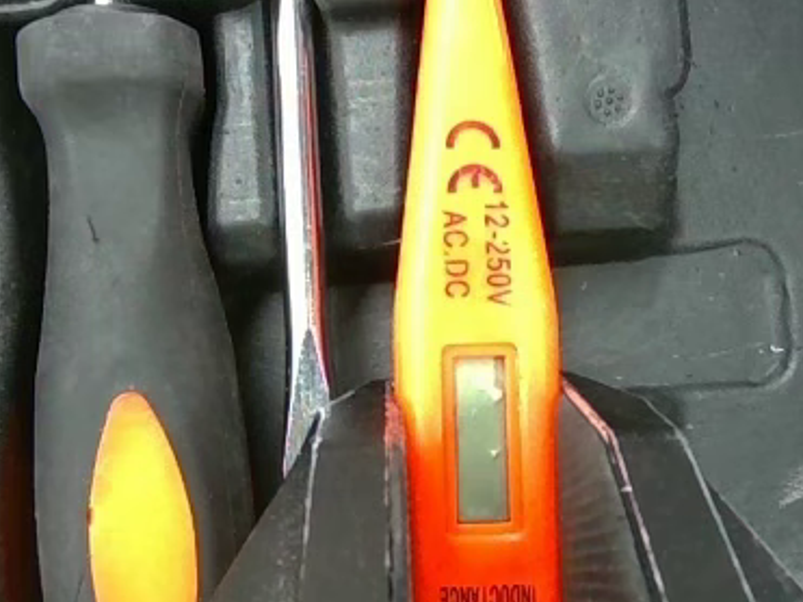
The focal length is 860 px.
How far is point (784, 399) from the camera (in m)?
0.107
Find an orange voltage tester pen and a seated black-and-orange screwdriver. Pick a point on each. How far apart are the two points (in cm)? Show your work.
Orange voltage tester pen: pixel (475, 321), depth ≈ 9.2 cm
Seated black-and-orange screwdriver: pixel (120, 473), depth ≈ 9.1 cm
Offset in the image plane ≈ 4.2 cm
Depth offset = 9.2 - 9.1 = 0.1 cm
Straight-line distance = √(offset in the image plane² + depth offset²) = √(4.2² + 0.1²) = 4.2 cm
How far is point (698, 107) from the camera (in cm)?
10.7
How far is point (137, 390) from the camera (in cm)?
9.2
